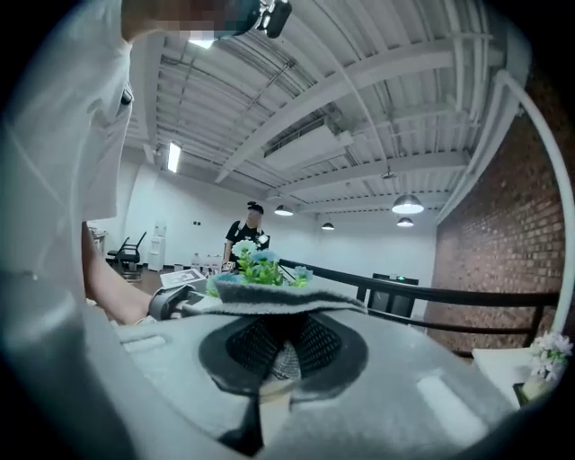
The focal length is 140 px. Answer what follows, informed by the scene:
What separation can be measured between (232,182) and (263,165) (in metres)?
1.479

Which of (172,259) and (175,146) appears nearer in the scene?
(175,146)

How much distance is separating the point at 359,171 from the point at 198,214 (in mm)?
4336

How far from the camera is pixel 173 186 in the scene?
2.993 meters

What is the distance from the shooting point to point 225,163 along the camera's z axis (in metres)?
3.029

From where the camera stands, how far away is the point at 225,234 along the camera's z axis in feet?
13.327

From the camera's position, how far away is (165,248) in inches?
114.98

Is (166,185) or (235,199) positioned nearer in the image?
(166,185)

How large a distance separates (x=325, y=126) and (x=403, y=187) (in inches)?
124.97

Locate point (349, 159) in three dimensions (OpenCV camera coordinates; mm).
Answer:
(1262, -1486, 2513)

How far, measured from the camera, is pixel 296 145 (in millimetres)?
1911

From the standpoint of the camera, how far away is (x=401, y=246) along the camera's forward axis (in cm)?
440.6

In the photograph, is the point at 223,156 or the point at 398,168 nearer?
the point at 398,168

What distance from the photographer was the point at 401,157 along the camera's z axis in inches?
76.45

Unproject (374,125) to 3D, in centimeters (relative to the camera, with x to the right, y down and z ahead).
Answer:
(98.8, -121.6, 117.7)

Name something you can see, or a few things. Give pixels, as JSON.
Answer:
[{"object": "flowers", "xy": [257, 267]}, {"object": "cloth", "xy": [269, 301]}]

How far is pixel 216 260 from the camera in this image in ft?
11.823

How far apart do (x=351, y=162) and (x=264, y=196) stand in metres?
3.280
